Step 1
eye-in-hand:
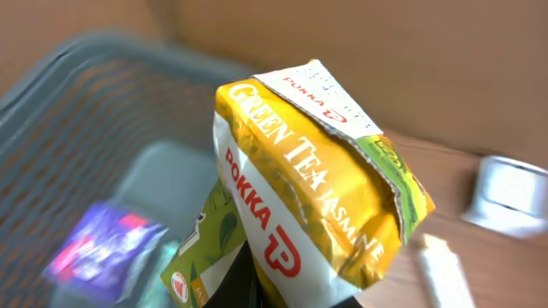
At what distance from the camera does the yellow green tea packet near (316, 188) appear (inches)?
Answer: 2.5 inches
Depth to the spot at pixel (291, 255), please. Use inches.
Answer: 2.5 inches
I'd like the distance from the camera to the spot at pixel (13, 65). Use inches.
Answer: 17.7 inches
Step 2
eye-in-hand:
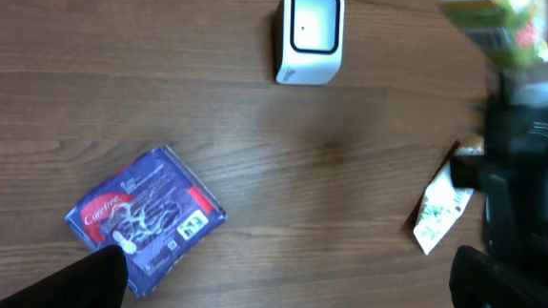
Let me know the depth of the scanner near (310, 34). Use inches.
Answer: 16.6 inches
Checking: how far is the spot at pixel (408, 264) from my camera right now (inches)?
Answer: 19.4 inches
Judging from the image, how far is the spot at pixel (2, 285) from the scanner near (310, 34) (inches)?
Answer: 18.8 inches
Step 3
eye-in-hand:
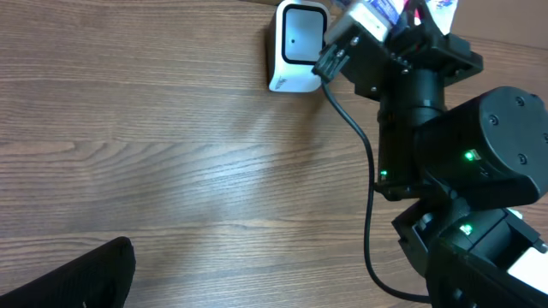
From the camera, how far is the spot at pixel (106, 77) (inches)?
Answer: 15.9 inches
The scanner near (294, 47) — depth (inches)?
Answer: 16.6 inches
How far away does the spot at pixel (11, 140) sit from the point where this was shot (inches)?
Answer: 14.2 inches
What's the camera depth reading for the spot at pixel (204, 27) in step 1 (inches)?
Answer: 24.6 inches
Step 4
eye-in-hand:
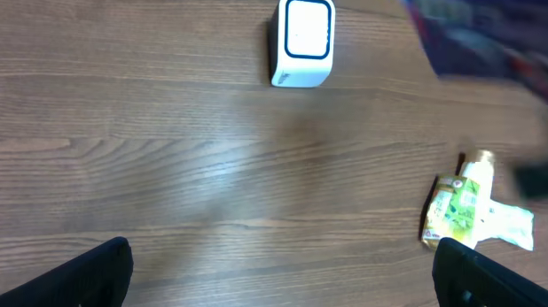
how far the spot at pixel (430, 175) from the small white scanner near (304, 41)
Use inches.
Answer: 13.8 inches
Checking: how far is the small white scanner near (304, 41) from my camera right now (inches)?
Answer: 16.6 inches
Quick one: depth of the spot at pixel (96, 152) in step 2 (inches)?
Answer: 15.7 inches
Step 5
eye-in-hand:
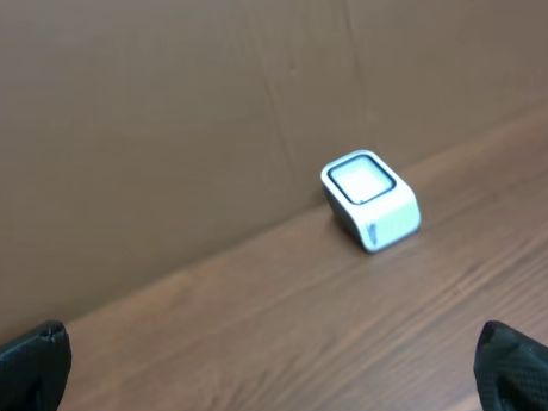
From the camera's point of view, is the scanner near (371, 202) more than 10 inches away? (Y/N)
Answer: Y
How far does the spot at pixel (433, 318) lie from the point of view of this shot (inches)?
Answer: 16.3 inches
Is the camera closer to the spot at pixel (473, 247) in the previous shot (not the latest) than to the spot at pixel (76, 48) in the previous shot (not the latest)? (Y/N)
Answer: N
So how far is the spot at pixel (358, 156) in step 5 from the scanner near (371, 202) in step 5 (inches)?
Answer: 3.5 inches
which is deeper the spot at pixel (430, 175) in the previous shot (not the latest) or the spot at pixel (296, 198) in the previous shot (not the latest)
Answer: the spot at pixel (430, 175) in the previous shot (not the latest)
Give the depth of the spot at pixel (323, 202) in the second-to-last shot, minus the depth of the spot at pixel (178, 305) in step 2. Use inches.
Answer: 3.0 inches
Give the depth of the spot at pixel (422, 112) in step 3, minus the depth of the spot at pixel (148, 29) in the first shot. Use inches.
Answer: -17.1 inches
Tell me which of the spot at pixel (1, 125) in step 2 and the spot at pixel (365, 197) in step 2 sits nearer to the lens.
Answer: the spot at pixel (1, 125) in step 2
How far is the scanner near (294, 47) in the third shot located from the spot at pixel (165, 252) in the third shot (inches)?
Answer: 14.0 inches
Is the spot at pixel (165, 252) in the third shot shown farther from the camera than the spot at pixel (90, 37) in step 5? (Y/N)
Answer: N
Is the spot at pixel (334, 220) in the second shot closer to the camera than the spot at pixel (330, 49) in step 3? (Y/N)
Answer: N
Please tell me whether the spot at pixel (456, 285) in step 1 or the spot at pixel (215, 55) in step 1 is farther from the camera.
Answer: the spot at pixel (215, 55) in step 1
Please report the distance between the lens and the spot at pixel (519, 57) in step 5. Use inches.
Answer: 26.2 inches
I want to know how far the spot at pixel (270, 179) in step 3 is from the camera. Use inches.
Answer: 18.0 inches
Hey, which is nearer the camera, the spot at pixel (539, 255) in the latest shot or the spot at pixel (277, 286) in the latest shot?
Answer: the spot at pixel (539, 255) in the latest shot
